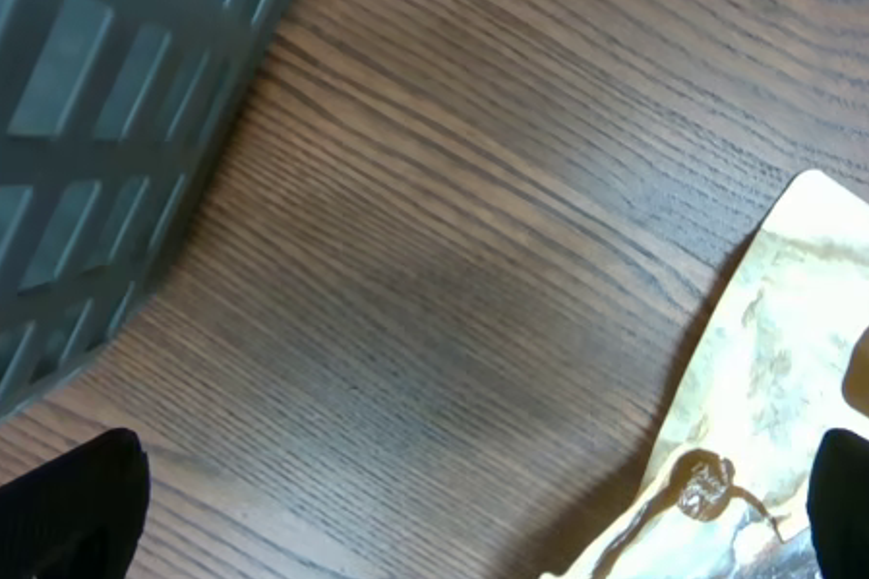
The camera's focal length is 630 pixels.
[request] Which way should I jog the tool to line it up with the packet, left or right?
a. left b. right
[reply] b
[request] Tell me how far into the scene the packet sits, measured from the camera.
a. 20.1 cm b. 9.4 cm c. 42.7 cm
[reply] a
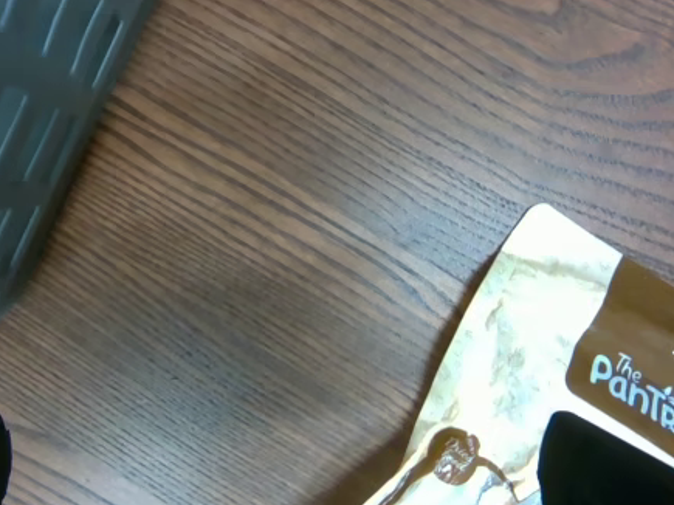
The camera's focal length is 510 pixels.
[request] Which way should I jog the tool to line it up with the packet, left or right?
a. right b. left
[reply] a
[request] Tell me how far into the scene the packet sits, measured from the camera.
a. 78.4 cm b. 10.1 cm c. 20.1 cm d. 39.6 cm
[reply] c
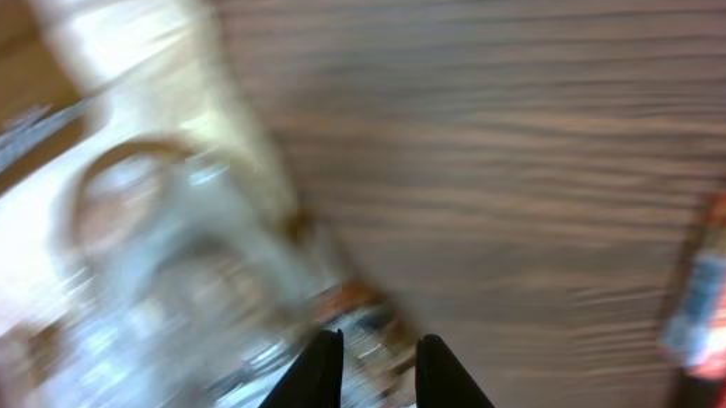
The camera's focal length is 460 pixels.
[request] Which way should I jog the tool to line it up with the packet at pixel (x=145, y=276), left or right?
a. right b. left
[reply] b
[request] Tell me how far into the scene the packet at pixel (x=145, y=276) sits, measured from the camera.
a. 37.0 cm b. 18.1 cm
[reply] b
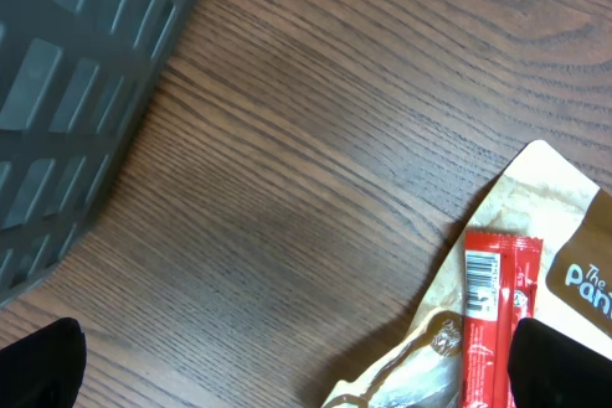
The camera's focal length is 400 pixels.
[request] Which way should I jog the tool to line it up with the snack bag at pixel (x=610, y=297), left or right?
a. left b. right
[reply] b
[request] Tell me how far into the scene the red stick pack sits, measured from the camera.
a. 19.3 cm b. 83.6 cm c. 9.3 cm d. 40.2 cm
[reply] a
